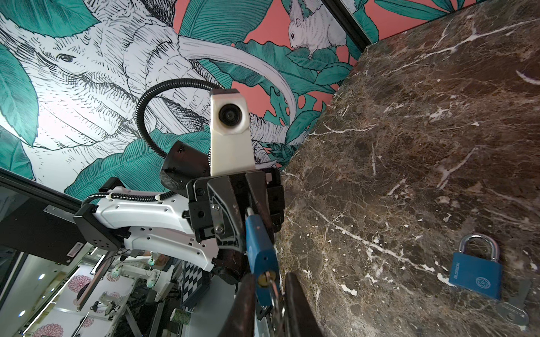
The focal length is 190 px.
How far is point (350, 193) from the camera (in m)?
0.413
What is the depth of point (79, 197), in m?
0.649
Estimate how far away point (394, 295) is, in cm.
26.2
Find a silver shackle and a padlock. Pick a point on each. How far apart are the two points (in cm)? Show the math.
Silver shackle: at (477, 236), depth ~ 22.0 cm
Padlock: at (475, 273), depth ~ 20.5 cm
Gap across the image ~ 3.7 cm
Depth gap = 22.0 - 20.5 = 1.5 cm
Distance = sqrt(gap across the image**2 + depth gap**2) = sqrt(3.7**2 + 1.5**2) = 4.0 cm
